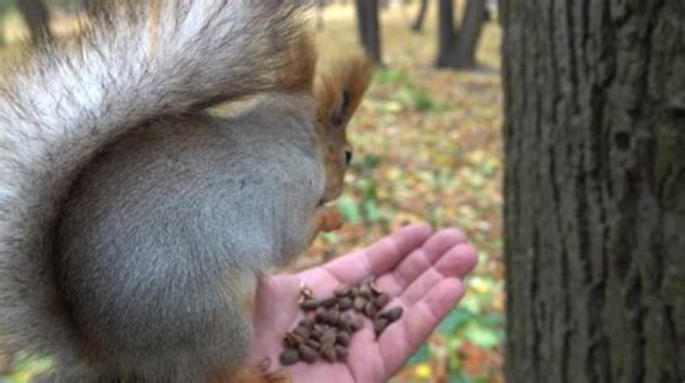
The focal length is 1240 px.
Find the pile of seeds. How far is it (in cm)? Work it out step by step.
Pixel: (335, 323)
Opposite edges: (279, 357), (386, 294)
Size in pixels = √((386 − 279)² + (357 − 294)²) = 124 px
Actual size ≈ 6.3 cm
Distance from the camera = focal length × actual size ÷ size in pixels = 1240 × 6.3 ÷ 124 = 63.0 cm
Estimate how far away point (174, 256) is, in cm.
51.6
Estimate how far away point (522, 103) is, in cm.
57.5
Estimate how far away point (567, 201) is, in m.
0.559
